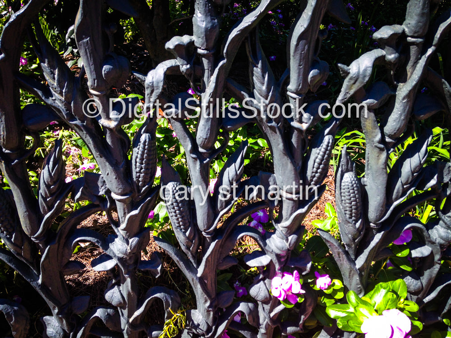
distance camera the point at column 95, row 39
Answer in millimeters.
about 684 mm
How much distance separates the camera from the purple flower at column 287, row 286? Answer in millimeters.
about 868 mm
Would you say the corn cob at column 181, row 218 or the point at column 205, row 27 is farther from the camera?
the corn cob at column 181, row 218
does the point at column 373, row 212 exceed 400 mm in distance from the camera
yes
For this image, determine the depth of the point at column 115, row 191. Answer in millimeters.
about 783 mm
